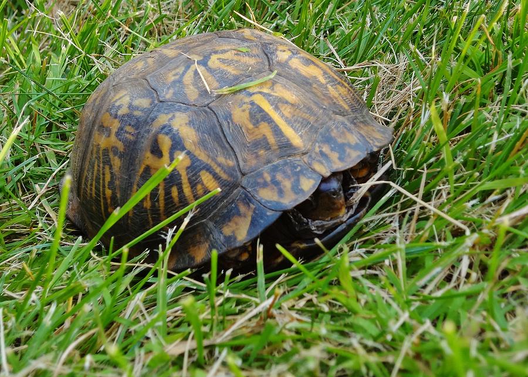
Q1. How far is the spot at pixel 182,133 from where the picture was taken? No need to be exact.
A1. I'd estimate 26 centimetres.

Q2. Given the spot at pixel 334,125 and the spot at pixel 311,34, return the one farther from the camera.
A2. Farther: the spot at pixel 311,34

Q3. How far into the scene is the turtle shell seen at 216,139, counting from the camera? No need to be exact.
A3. Close to 26 centimetres.

